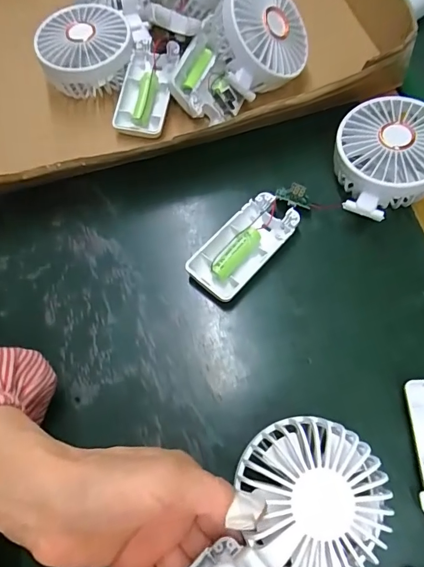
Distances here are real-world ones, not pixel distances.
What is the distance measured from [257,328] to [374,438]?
0.106 meters

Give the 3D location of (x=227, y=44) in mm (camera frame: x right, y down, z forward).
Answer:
(14, -201, 352)

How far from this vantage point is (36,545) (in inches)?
7.99

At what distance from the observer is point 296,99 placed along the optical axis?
335 millimetres

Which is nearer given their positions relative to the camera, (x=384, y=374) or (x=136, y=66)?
(x=384, y=374)

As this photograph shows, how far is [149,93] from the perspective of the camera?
386mm

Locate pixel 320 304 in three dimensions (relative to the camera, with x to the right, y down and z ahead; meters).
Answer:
(0.081, 0.015, 0.309)

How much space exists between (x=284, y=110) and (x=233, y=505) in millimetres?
292

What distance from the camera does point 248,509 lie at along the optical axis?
204 mm

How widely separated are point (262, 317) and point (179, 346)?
0.212 feet

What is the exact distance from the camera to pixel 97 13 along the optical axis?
39.7cm

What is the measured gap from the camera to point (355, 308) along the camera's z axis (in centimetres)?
31.1

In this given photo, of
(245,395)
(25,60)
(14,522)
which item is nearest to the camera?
(14,522)

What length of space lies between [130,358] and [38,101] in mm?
623

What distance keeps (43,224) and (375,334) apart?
0.283m

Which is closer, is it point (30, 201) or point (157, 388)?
point (157, 388)

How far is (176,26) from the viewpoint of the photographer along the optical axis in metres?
0.374

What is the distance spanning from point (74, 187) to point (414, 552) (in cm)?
37.0

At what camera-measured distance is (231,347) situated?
30.3cm

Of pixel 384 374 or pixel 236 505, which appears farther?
pixel 384 374

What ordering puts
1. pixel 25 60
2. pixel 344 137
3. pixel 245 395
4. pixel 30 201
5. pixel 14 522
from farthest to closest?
1. pixel 25 60
2. pixel 30 201
3. pixel 344 137
4. pixel 245 395
5. pixel 14 522

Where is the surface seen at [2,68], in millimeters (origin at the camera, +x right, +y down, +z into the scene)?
(-324, -331, 658)

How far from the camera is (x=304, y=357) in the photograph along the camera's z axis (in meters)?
0.294
